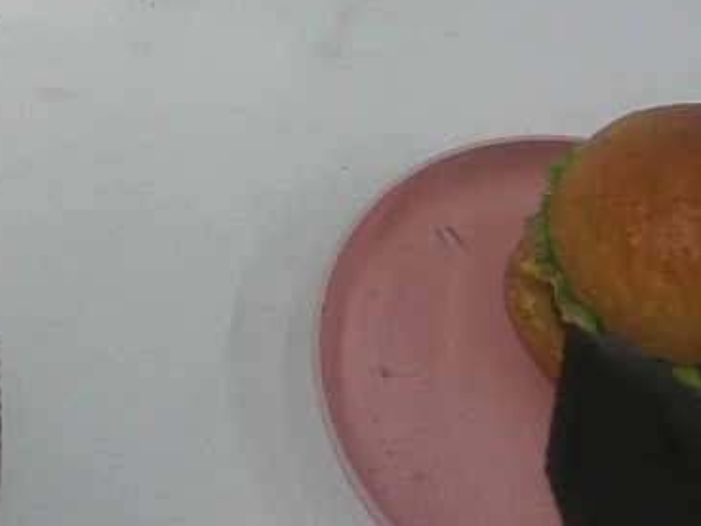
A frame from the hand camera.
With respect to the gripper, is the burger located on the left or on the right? Right
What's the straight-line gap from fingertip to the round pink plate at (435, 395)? Roughly 0.262 m
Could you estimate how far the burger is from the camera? Roughly 0.292 m
